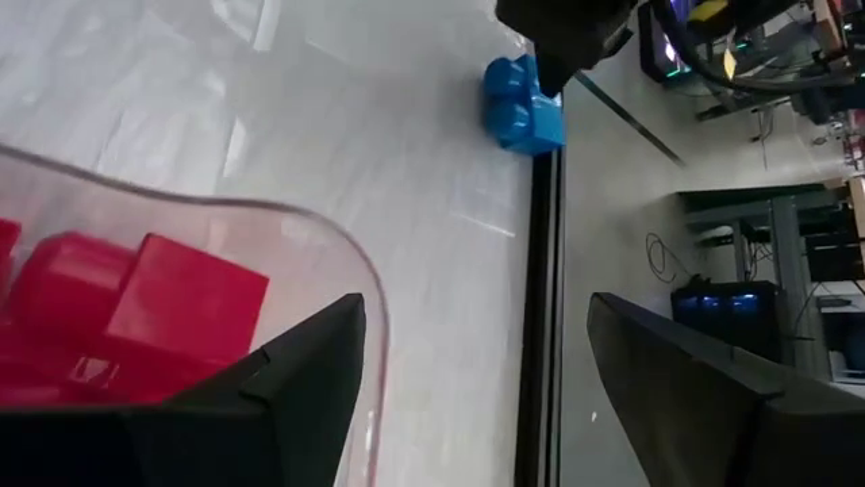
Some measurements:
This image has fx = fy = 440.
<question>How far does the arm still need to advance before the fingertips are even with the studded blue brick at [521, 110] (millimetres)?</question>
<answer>Roughly 230mm.</answer>
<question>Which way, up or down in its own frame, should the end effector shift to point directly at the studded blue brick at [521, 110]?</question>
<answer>The gripper should go up.</answer>
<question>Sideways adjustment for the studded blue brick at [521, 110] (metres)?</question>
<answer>Maybe 0.052m right.</answer>
